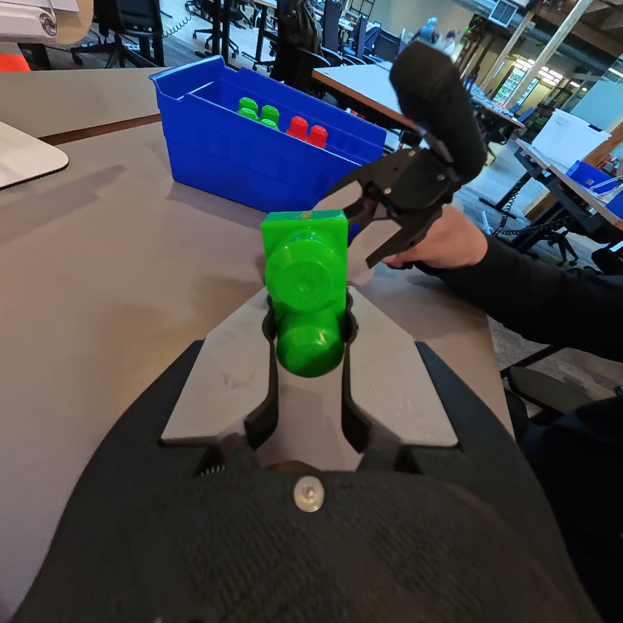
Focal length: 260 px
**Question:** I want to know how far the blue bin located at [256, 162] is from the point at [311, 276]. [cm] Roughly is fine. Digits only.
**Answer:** 28

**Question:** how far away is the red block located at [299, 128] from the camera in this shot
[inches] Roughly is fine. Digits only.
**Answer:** 16

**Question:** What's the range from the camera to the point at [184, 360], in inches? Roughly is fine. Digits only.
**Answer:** 3

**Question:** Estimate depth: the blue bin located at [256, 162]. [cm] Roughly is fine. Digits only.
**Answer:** 30

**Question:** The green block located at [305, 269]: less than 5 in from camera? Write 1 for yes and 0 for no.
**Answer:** 1

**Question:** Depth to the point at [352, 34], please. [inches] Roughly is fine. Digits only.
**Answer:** 183

